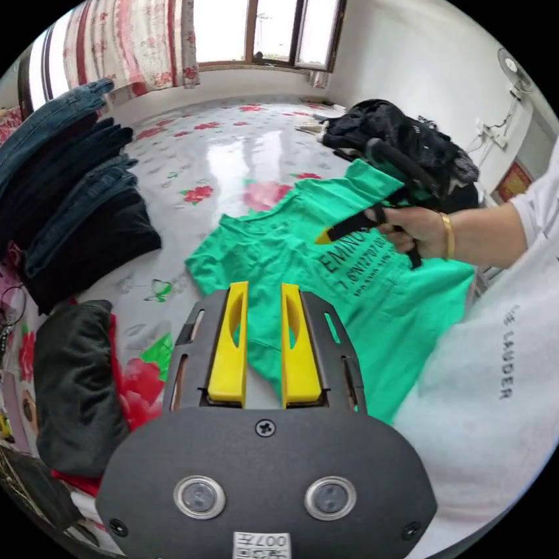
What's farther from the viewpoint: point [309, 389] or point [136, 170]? Point [136, 170] is the farther one.
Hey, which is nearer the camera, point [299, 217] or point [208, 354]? Should be point [208, 354].
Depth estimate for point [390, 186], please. It's 0.426 m away.
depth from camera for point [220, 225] 0.331 m from the camera.
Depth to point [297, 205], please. The depth is 0.389 m.
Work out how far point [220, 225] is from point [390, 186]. That's roughly 0.456 m.
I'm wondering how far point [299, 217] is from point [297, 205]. About 0.034 m, straight-line.
